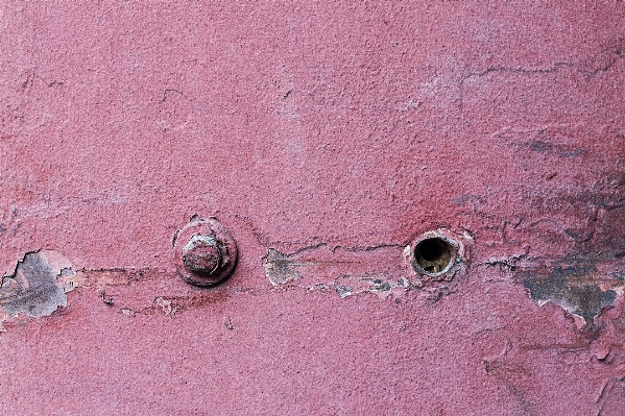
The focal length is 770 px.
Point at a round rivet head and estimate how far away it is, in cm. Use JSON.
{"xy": [205, 252], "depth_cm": 34.6}
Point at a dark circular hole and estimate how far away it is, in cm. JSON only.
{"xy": [434, 254], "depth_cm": 36.4}
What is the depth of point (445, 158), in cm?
35.4
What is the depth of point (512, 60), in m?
0.351
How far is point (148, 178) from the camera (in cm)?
35.3
